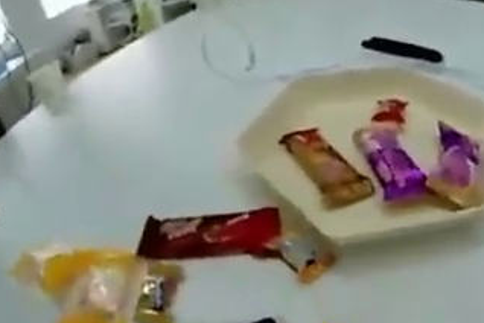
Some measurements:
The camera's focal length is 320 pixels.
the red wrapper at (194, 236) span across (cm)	3
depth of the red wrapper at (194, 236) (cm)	21
